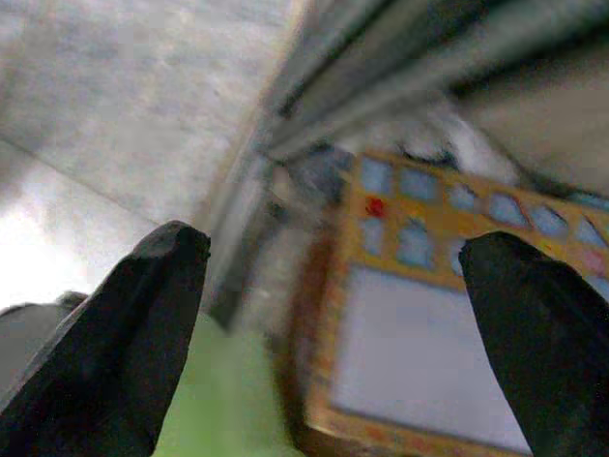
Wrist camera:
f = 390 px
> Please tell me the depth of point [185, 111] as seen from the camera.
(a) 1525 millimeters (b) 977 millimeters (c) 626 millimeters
c
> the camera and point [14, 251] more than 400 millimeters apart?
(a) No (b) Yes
b
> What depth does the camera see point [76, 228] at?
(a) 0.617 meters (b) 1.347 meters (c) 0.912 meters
a
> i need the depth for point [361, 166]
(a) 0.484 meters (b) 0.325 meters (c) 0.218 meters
b
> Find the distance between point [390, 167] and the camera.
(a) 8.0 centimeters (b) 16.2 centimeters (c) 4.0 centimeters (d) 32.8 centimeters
d
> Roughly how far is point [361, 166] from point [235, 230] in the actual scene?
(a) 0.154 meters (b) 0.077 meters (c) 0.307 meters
c
